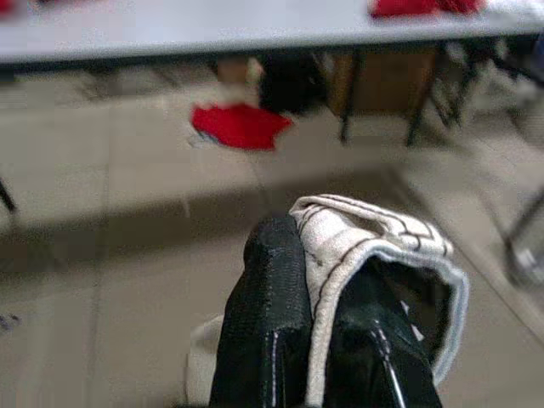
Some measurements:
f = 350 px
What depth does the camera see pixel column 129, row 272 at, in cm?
92.8 cm
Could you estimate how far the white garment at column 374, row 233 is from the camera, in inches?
2.8 in
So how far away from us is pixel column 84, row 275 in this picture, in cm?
91.3 cm
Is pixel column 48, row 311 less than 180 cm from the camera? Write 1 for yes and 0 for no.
1
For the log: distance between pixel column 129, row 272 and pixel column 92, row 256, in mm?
125 mm
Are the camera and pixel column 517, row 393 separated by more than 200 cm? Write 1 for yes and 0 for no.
0
